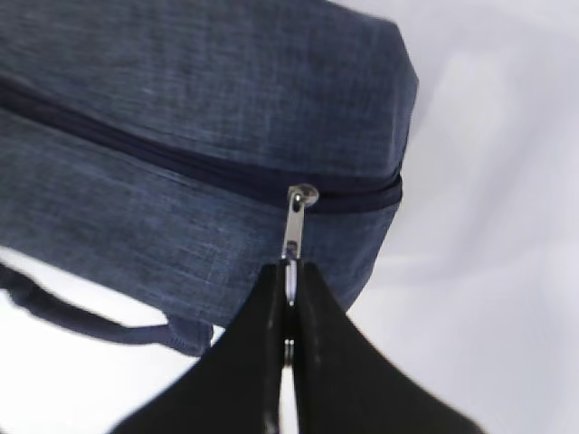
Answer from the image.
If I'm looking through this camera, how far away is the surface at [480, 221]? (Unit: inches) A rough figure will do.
about 13 inches

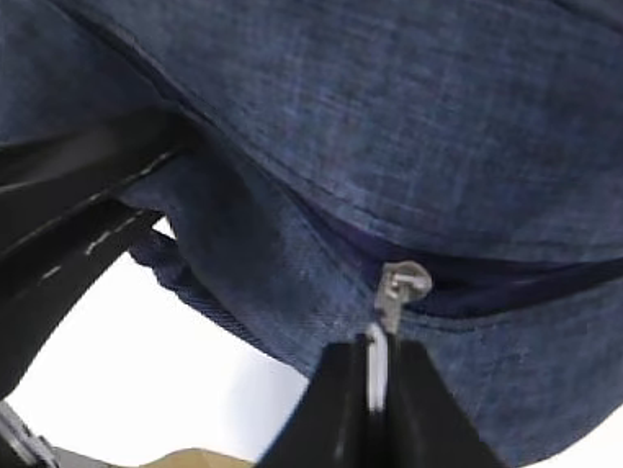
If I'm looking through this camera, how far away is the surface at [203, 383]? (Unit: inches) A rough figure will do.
about 18 inches

